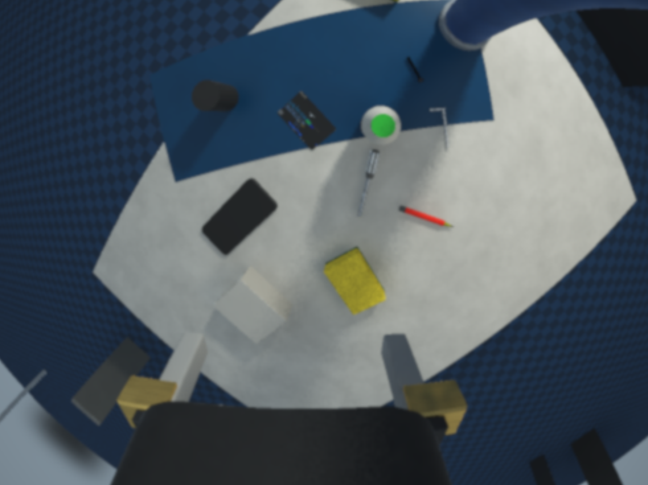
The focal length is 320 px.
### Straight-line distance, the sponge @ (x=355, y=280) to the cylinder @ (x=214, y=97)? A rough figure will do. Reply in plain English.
My estimate is 37 centimeters.

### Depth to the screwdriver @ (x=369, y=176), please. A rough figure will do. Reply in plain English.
About 49 centimeters.

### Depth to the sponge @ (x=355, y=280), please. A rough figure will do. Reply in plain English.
54 centimeters or so.

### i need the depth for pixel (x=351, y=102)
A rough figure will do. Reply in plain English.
About 47 centimeters from the camera.

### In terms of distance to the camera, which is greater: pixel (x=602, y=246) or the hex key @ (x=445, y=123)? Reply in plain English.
Pixel (x=602, y=246) lies farther out.

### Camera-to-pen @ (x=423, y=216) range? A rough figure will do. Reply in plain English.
Looks like 51 centimeters.

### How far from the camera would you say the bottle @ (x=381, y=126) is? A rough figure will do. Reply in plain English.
36 centimeters or so.

